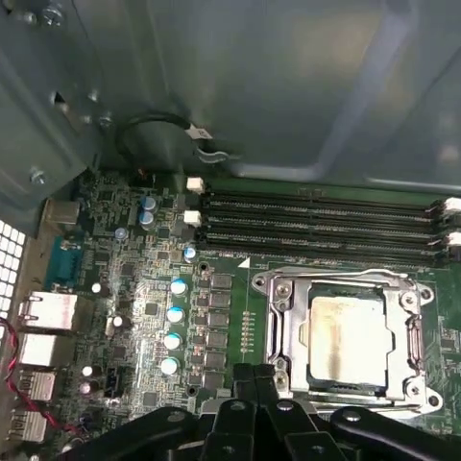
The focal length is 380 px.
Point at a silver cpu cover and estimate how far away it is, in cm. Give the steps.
Position in the image: (344, 335)
Edge pixels: (267, 341), (422, 344)
Apparent size = sqrt((422 - 267)^2 + (344 - 341)^2) = 155 px
True size: about 8.3 cm
Depth = focal length * true size / apparent size = 380 * 8.3 / 155 = 20.3 cm
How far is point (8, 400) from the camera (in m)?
0.173
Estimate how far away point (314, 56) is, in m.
0.140
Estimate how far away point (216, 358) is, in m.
0.199
